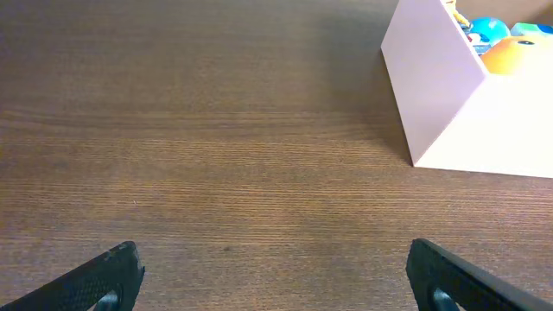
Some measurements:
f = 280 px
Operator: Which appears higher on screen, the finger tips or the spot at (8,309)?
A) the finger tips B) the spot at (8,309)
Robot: A
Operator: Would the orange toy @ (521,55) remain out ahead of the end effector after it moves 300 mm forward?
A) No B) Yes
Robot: A
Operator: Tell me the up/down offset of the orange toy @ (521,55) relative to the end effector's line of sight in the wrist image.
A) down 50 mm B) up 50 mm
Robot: B
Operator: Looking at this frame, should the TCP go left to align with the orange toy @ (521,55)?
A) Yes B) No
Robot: B
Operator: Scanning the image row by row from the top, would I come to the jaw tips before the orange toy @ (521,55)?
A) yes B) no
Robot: B
